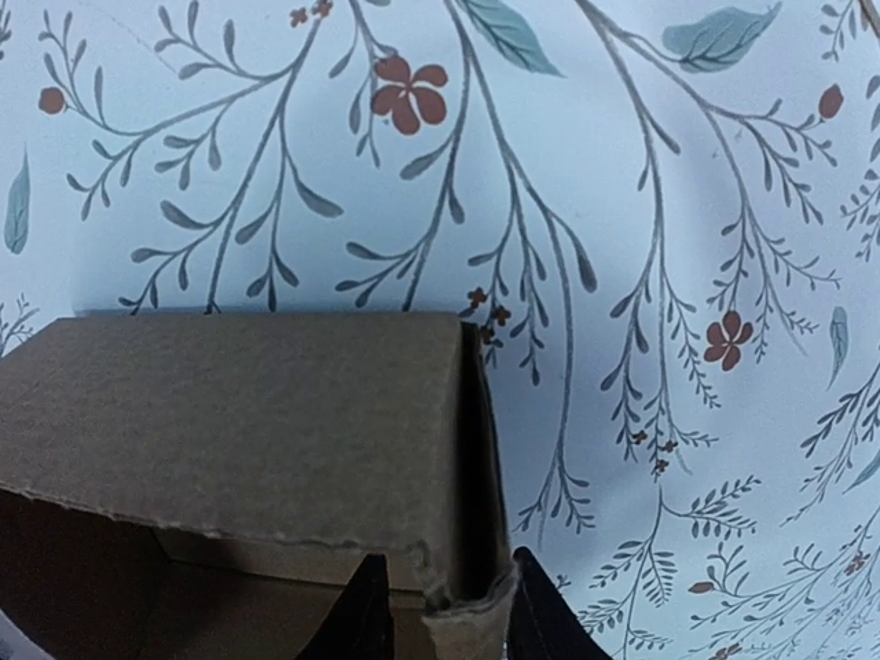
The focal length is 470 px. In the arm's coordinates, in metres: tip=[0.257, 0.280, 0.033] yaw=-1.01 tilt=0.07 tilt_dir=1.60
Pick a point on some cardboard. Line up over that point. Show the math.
Cardboard: at (206, 470)
Going straight down, the gripper lands at: (452, 492)
Error right in the picture: about -0.031 m
Error up in the picture: about 0.044 m
Picture right, in the arm's axes = (cos(yaw), sin(yaw)) = (cos(-1.01), sin(-1.01)) = (0.532, -0.847)
Picture up, in the arm's axes = (-sin(yaw), cos(yaw)) = (0.847, 0.532)
Move = error right * picture right + error up * picture up = -0.031 * (0.532, -0.847) + 0.044 * (0.847, 0.532) = (0.021, 0.050) m
Target = tip + move = (0.257, 0.280) + (0.021, 0.050) = (0.278, 0.330) m
Length of the move = sqrt(0.021^2 + 0.050^2) = 0.054 m
Lined up already (within 0.02 m)? 0.054 >= 0.02, so no
